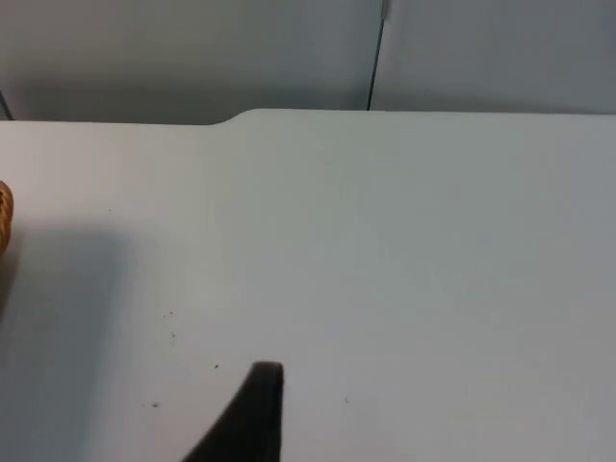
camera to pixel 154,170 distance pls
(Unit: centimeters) ~57.0cm
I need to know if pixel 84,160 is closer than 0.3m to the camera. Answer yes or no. no
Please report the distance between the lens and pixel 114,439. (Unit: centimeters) ~40.4cm
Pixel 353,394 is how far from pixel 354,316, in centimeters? ~6.7cm
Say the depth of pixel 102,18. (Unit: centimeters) ~59.4cm
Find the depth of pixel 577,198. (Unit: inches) ~22.3in
